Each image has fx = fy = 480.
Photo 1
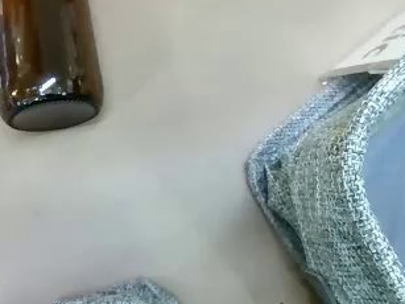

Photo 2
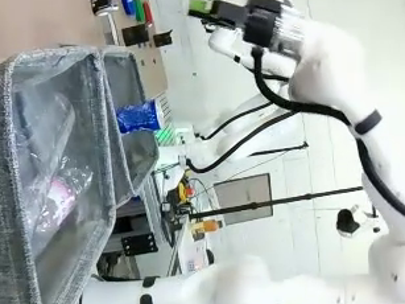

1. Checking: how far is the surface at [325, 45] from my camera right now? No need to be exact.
80 centimetres
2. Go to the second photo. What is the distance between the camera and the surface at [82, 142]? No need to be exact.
57 centimetres
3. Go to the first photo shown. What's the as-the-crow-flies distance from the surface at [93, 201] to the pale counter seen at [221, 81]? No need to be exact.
10 centimetres
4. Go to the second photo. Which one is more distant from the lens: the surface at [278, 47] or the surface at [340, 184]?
The surface at [340, 184]
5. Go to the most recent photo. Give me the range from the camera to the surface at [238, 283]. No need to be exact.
89 centimetres
